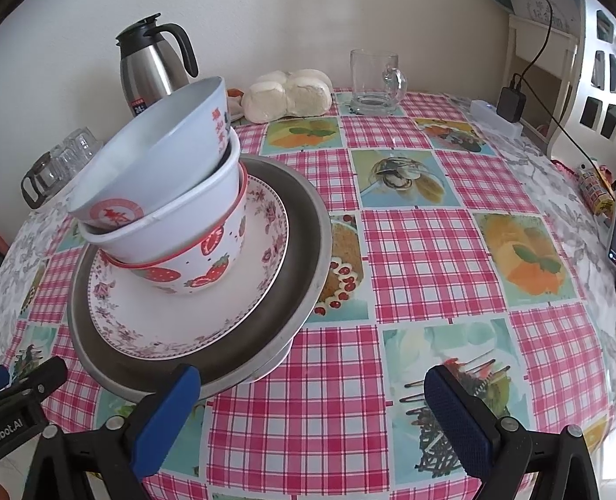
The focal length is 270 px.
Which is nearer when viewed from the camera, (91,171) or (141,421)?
(141,421)

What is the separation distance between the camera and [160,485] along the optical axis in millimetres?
120

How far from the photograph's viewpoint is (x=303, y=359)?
7.28 inches

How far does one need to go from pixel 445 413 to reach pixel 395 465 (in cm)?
9.5

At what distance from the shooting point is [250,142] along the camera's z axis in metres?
0.394

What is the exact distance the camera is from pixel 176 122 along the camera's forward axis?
161 millimetres

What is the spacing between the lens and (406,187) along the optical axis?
11.60 inches

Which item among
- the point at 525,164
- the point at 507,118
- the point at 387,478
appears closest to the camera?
the point at 387,478

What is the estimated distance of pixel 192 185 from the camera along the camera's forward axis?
0.121 metres

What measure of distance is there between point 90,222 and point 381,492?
0.230 meters

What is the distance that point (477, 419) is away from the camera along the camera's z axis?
58 mm

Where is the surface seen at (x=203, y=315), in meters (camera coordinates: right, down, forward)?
(-0.075, 0.045, 0.179)

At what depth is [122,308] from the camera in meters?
0.183

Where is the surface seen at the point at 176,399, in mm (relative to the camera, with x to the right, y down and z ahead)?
(-47, 51, 76)

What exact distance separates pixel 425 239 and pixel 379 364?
131mm

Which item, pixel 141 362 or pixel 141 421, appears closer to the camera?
pixel 141 421

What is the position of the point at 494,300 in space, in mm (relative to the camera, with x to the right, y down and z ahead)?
(165, 39, 196)

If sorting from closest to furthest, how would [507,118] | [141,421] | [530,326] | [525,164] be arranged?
[141,421] → [530,326] → [525,164] → [507,118]

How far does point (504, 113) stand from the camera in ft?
1.231

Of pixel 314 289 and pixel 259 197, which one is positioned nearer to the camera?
pixel 314 289

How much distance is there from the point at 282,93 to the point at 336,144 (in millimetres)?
141

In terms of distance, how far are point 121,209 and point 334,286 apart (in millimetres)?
169

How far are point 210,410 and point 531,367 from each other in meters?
0.260
